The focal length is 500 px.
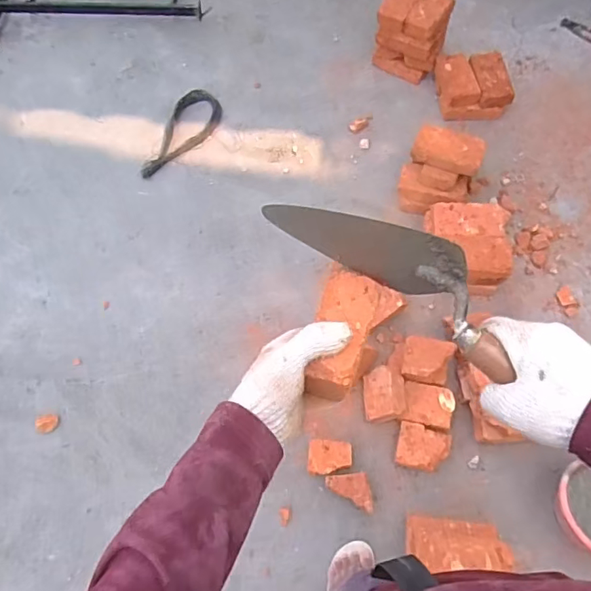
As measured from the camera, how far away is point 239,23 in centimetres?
193.3

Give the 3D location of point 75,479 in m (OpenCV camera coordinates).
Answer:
(-0.559, 0.468, 1.281)

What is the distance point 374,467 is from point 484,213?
0.759 m

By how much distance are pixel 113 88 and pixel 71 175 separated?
1.323 ft

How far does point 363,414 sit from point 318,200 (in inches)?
27.01

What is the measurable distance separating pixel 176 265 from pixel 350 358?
119.2 centimetres

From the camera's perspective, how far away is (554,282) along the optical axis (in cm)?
147.0

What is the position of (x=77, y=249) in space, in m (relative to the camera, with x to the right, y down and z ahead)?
(-0.670, -0.142, 1.548)

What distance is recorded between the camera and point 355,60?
1.862 metres

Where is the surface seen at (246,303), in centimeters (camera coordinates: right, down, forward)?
(-14.4, 2.2, 149.0)

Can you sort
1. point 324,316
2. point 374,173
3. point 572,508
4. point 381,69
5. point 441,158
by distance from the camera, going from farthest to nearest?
point 381,69, point 374,173, point 441,158, point 572,508, point 324,316

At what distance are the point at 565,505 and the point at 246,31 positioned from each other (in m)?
1.849

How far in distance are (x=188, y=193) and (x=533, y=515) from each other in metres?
1.336

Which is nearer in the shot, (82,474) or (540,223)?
(82,474)

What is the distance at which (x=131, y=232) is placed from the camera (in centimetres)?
156.7

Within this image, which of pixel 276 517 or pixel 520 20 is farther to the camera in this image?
pixel 520 20

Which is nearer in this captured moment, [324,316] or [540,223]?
[324,316]

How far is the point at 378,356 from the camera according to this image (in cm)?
140.4

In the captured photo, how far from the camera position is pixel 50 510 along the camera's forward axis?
1249 mm

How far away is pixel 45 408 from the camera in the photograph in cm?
136.0

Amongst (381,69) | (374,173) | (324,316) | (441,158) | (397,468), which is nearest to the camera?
(324,316)

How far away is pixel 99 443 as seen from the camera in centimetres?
132.0

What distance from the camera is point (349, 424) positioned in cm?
129.7
